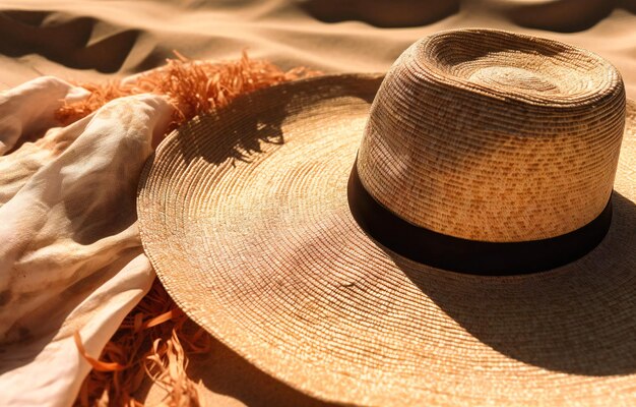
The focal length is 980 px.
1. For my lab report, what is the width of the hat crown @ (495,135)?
Around 17.5 cm
